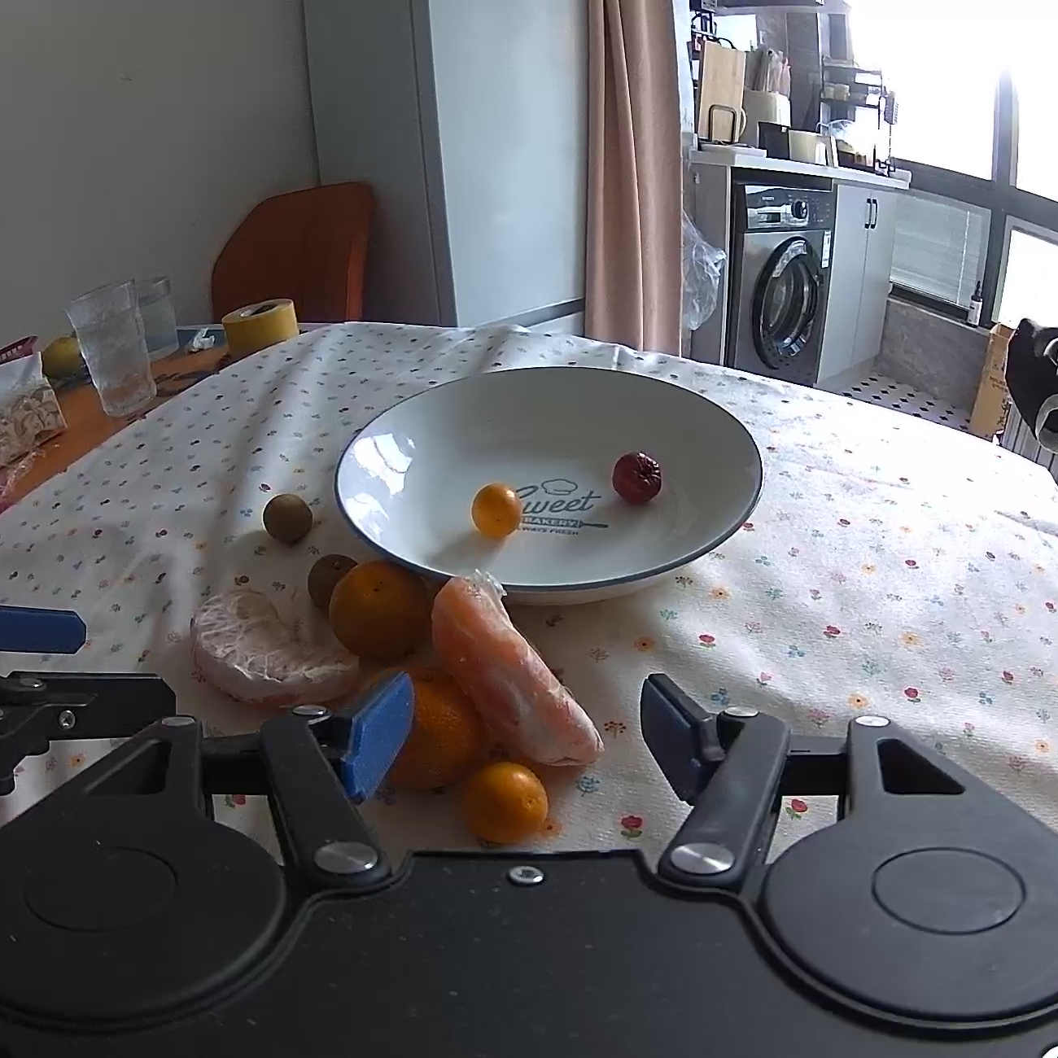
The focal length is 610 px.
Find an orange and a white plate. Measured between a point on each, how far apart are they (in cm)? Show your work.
Orange: at (504, 798), depth ≈ 16.4 cm
White plate: at (549, 431), depth ≈ 35.6 cm
Gap in the image plane ≈ 13.9 cm
Depth gap = 35.6 - 16.4 = 19.2 cm
Total distance = √(gap in the image plane² + depth gap²) = √(13.9² + 19.2²) = 23.7 cm
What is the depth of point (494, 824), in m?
0.164
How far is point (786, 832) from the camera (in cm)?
16.2
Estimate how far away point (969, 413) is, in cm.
199.5
